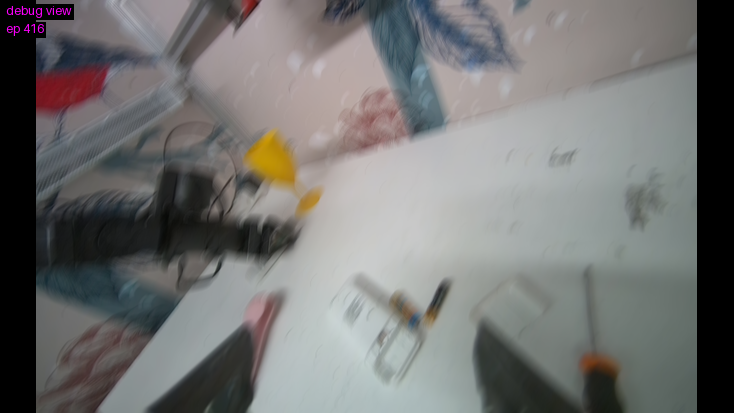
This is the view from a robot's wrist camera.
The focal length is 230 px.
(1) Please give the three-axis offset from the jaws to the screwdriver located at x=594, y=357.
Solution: 0.164 m to the right, 0.078 m down, 0.037 m forward.
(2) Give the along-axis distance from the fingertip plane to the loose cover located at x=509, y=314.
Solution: 0.086 m.
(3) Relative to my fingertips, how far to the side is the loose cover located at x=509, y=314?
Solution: 0.137 m to the right.
